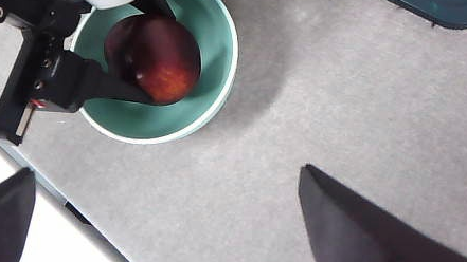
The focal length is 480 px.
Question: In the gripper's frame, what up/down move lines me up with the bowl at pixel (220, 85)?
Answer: 5.6 cm down

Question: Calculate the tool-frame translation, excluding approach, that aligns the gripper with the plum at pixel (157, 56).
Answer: 0.7 cm to the left, then 2.4 cm down

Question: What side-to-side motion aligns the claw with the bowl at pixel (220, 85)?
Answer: 3.6 cm to the right

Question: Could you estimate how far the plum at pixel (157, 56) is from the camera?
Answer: 28.4 cm

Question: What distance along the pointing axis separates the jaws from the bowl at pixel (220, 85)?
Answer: 19.3 cm

